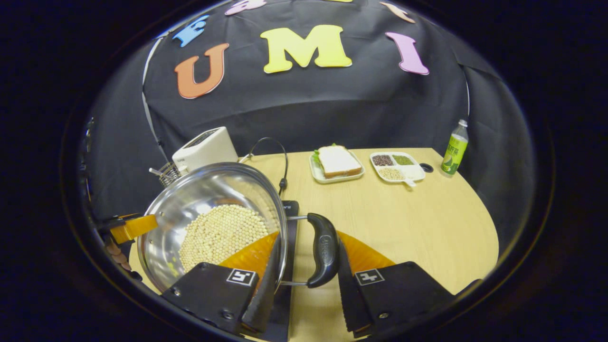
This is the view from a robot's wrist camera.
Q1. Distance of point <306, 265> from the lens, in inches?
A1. 8.9 inches

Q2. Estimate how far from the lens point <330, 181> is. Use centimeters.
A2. 41.3 centimeters

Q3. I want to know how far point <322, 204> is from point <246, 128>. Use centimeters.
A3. 51.5 centimeters

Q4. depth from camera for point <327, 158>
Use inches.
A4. 17.9 inches

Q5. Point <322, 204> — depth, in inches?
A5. 14.1 inches

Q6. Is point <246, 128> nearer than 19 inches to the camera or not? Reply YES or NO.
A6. NO

